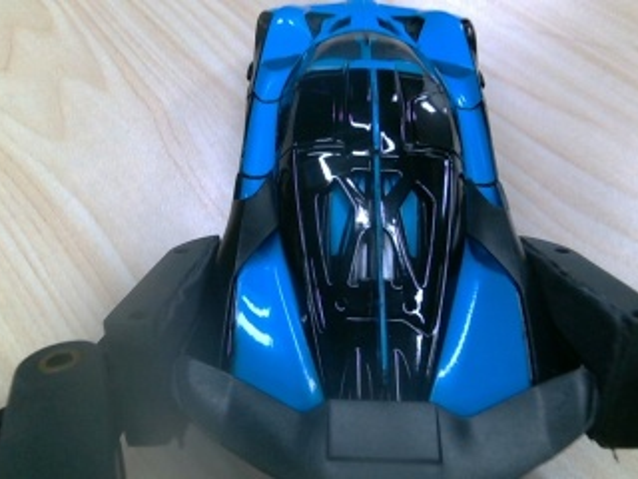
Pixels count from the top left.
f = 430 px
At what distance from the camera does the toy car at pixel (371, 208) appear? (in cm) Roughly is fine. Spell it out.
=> Eight centimetres
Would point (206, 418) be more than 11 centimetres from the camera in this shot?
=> No
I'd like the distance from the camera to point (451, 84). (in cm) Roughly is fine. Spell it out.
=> Ten centimetres
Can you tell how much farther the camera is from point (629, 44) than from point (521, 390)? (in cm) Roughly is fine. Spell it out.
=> Nine centimetres
